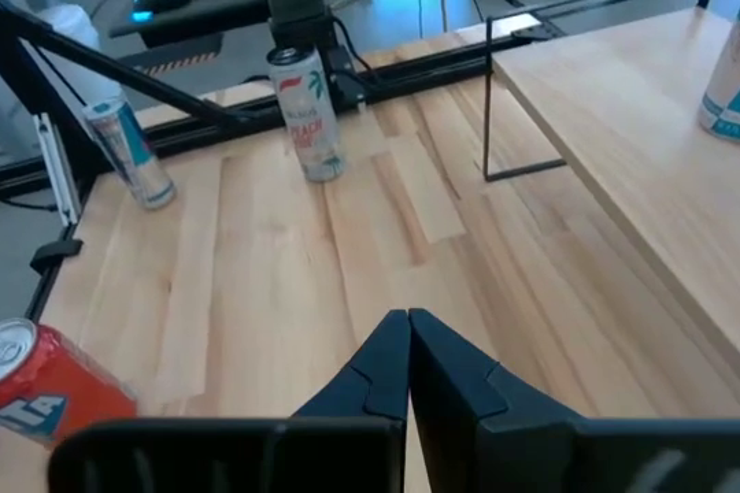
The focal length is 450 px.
Please work out how wide the blue-and-silver can seen at [113, 121] is. Measure in inches.
approximately 1.8 inches
If you measured straight from the pale can seen at [298, 76] to the orange can seen at [26, 378] with a ruler, what would you get? Measure in inches.
approximately 13.7 inches
Sanity check: how long is the pale can seen at [298, 76] really? Measure in inches.
approximately 6.1 inches
Find the true width of the pale can seen at [298, 76]. Measure in inches.
approximately 2.2 inches
What depth would a depth sensor at the camera report for the orange can seen at [26, 378]? Measure in inches.
approximately 11.2 inches
If you measured the blue-and-silver can seen at [113, 121] with a tape, what would you get along its longest side? Measure in inches.
approximately 5.3 inches
